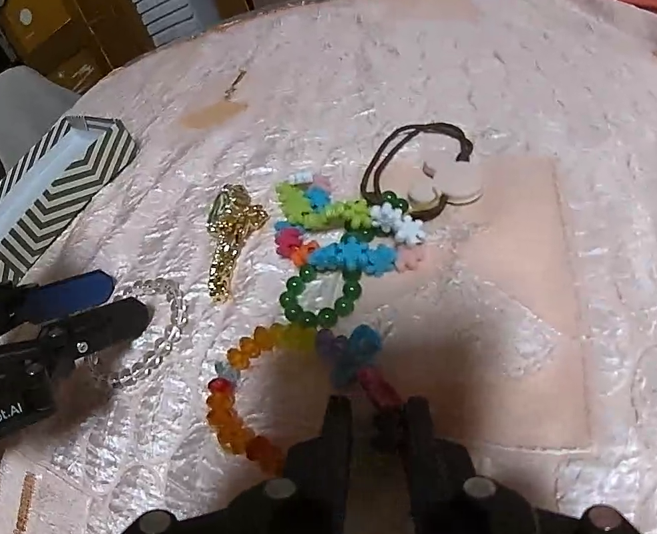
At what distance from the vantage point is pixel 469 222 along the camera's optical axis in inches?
6.35

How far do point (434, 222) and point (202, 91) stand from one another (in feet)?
1.011

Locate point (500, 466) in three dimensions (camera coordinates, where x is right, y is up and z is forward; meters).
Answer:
(0.049, -0.058, 0.101)

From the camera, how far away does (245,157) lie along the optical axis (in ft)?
0.821

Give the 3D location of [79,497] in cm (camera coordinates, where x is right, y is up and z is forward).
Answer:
(-11.3, -9.6, 13.4)

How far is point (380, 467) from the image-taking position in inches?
4.42

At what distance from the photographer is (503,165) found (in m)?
0.178

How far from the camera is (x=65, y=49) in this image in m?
1.014

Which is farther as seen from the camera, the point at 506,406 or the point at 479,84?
the point at 479,84

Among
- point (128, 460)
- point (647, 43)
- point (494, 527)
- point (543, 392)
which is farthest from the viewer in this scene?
point (647, 43)

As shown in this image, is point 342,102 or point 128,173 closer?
point 342,102

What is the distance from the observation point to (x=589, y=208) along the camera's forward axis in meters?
0.148

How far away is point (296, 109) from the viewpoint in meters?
0.273

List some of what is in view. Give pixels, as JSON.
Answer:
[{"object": "brown cord pendant", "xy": [443, 176]}, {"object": "multicolour bead bracelet", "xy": [236, 423]}]

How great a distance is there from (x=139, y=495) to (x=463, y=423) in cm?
12.3

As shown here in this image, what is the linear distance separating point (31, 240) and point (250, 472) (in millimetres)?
269

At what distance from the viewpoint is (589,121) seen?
185mm

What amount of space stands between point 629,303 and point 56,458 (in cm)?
25.7
